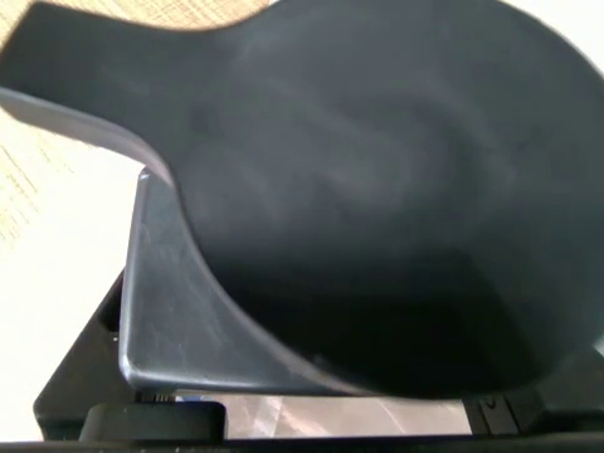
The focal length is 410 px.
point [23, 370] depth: 13.1 centimetres
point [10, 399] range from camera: 12.8 centimetres
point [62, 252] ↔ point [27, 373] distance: 4.3 centimetres
